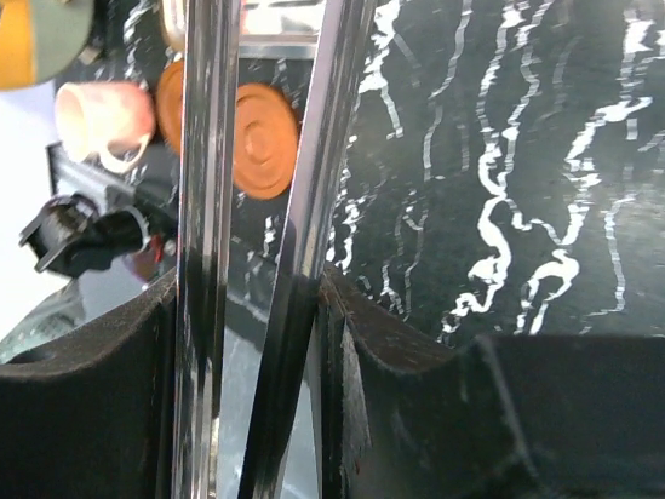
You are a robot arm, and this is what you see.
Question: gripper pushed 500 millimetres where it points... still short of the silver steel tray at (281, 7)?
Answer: Nope

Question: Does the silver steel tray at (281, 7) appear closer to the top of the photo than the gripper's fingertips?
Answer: Yep.

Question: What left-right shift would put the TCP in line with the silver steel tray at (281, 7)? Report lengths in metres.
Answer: Roughly 0.016 metres right for the silver steel tray at (281, 7).

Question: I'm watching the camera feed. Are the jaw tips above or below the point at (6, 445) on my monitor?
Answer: The jaw tips appear above the point at (6, 445) in the frame.

